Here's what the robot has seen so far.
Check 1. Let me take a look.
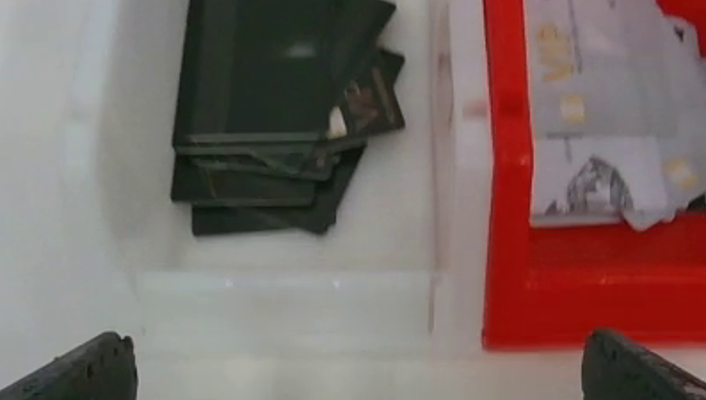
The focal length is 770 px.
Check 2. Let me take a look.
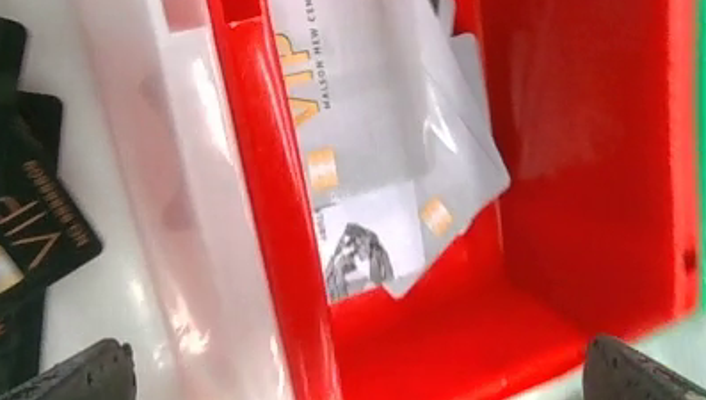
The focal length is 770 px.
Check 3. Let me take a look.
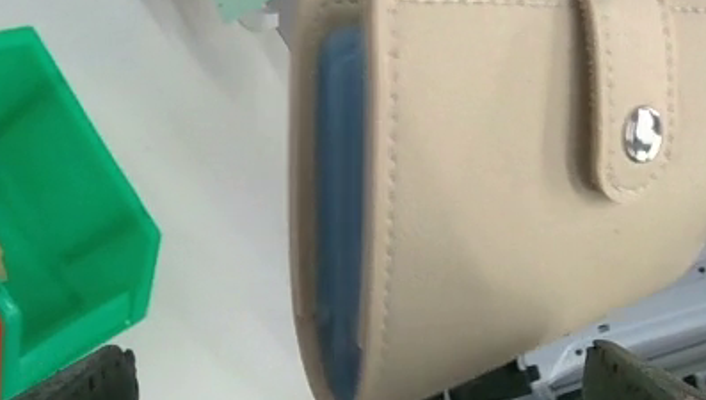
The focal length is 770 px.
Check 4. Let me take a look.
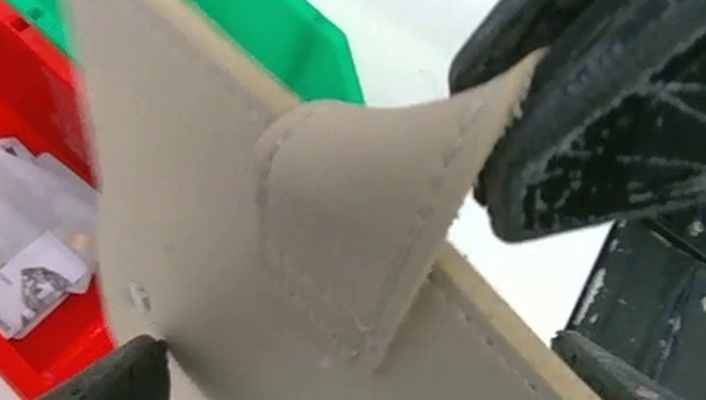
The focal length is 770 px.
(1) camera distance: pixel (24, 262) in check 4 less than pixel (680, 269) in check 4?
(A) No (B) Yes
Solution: B
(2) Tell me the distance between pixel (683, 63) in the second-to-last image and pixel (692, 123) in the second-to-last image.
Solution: 13 mm
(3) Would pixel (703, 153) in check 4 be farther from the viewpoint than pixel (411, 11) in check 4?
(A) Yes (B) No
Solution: B
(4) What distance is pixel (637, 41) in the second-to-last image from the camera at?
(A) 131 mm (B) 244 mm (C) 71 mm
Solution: A
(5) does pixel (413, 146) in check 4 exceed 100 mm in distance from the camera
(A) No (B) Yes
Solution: A
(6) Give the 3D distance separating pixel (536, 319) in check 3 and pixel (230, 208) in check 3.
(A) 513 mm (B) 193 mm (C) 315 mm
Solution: A
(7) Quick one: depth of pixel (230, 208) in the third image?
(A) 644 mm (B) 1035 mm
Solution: A
